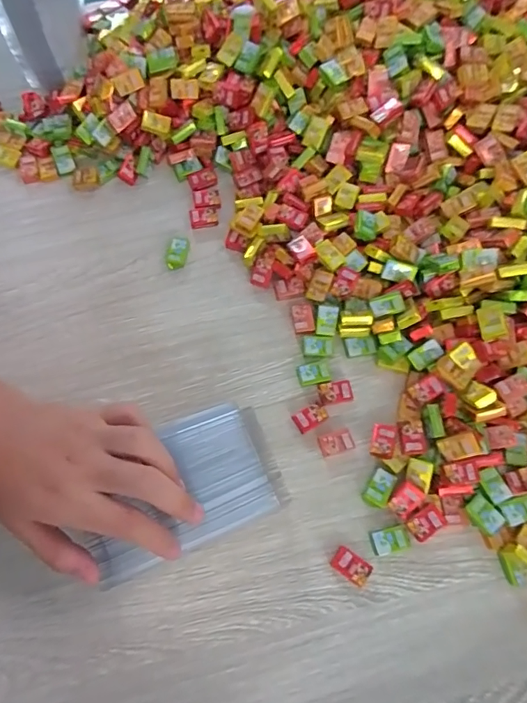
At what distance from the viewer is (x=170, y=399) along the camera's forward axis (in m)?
0.37

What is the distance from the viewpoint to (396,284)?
0.40 metres

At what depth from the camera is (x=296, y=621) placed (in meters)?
0.32

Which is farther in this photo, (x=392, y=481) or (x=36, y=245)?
(x=36, y=245)

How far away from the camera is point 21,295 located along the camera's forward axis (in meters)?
0.40

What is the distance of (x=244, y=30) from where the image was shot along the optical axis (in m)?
0.44

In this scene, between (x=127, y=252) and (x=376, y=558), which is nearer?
(x=376, y=558)

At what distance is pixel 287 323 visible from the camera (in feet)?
1.33

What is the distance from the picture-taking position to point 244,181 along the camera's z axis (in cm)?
44.6

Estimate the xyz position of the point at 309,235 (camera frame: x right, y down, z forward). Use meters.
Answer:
(0.039, -0.104, 0.412)

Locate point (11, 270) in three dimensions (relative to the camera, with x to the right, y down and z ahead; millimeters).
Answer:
(-237, -76, 405)

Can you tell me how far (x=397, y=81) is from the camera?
1.429 ft

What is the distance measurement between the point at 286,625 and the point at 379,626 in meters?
0.07

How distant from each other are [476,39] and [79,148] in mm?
400

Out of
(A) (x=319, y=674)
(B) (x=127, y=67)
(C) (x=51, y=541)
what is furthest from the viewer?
(B) (x=127, y=67)

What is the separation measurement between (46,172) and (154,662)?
1.437 feet

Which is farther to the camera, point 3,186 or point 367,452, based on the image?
point 3,186

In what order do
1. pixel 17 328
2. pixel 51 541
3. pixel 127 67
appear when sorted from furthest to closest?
1. pixel 127 67
2. pixel 17 328
3. pixel 51 541

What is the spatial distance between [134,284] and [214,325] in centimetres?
8.4

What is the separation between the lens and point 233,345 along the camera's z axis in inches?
15.54

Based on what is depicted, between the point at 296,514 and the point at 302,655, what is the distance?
0.306ft

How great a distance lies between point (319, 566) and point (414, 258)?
26.2 cm

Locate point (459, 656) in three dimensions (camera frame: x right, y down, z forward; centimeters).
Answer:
(13.5, 21.4, 32.8)
